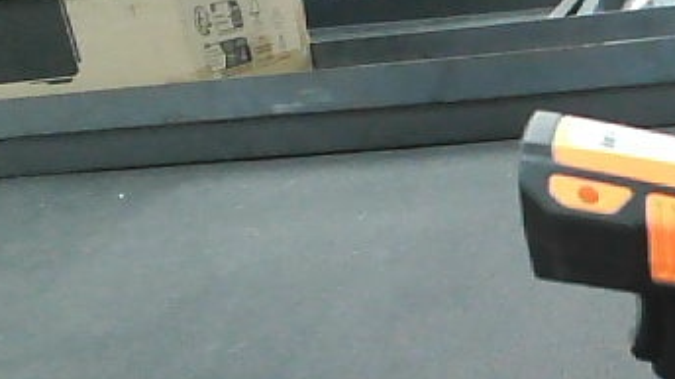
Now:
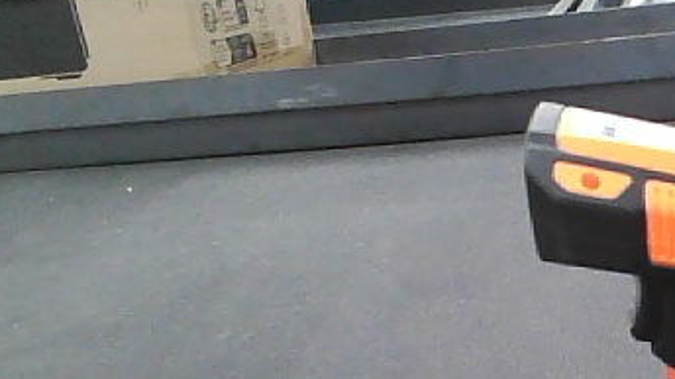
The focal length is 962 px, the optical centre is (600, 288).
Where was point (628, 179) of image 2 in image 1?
[629, 193]
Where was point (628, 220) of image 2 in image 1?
[629, 236]
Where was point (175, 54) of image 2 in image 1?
[168, 57]
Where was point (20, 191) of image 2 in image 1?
[11, 197]
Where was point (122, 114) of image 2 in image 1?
[114, 119]
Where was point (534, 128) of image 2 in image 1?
[529, 139]
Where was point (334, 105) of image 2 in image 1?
[330, 109]
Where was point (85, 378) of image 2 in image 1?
out of view
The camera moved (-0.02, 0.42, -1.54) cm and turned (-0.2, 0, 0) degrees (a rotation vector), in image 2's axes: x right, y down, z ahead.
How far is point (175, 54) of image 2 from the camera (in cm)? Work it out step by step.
In image 1: (168, 57)
Lens distortion: small
With the camera's turn undone = (168, 57) rotated by (0.2, 0, 0) degrees = (168, 53)
Shift in x = 168 - 175 = -7 px, too small to triangulate
Depth: about 91.8 cm
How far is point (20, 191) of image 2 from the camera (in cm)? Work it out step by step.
In image 1: (11, 197)
Lens distortion: too large to triangulate
Depth: about 92.2 cm
